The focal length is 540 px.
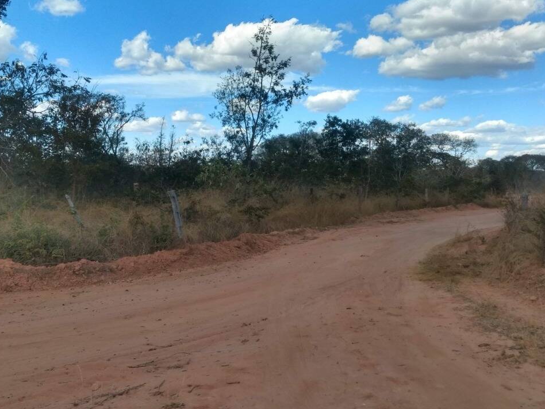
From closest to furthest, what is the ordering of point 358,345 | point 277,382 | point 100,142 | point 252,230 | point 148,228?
point 277,382
point 358,345
point 148,228
point 252,230
point 100,142

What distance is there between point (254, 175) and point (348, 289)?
11.5m

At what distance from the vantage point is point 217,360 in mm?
5415

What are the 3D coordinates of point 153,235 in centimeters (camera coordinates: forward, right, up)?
(1169, -261, -68)

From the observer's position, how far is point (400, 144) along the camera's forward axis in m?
32.9

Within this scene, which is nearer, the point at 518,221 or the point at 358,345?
the point at 358,345

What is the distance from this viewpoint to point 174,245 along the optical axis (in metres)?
11.9

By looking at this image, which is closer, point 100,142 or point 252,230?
point 252,230

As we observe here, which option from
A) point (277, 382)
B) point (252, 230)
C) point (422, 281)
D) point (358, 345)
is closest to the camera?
point (277, 382)

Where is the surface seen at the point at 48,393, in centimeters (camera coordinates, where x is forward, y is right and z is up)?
(457, -192, -161)

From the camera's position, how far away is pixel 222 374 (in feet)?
16.5

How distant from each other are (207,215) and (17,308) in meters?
7.01

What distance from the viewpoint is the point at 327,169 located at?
24.8 m

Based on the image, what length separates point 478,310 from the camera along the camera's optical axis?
7341 mm

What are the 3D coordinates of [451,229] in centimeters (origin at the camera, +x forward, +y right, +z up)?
(1735, 571, -79)

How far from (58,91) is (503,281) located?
57.5ft

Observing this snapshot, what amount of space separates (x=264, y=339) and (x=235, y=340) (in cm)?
32

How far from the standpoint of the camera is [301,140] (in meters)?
28.1

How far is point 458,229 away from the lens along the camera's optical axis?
15.4m

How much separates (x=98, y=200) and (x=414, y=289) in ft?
42.0

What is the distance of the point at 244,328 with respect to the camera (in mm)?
6653

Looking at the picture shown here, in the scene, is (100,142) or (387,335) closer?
(387,335)

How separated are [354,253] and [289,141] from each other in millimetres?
17248
